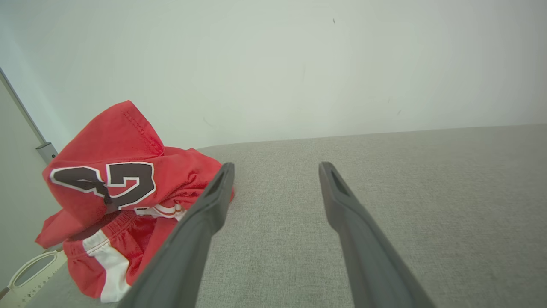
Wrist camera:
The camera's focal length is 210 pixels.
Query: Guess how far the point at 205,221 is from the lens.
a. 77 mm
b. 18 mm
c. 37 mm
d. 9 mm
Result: a
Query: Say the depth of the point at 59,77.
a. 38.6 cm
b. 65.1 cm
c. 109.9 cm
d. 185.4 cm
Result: b
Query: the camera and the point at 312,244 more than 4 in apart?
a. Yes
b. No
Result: a
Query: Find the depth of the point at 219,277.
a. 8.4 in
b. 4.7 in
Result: a
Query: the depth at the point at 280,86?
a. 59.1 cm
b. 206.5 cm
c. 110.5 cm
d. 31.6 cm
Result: a
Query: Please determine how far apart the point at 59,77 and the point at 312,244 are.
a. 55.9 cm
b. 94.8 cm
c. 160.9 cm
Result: b
